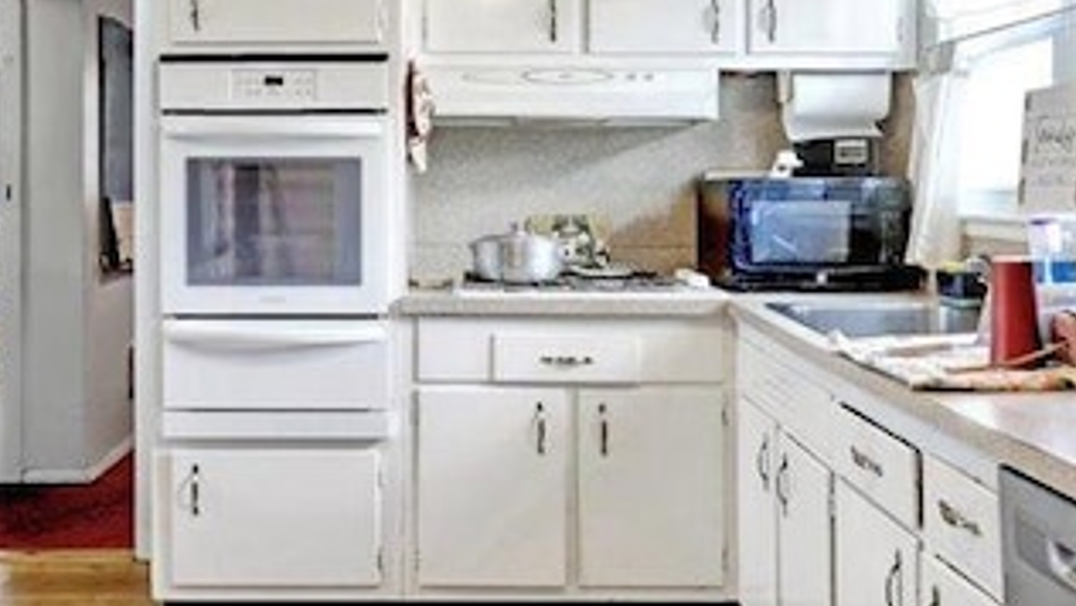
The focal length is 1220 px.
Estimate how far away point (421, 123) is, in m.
3.594
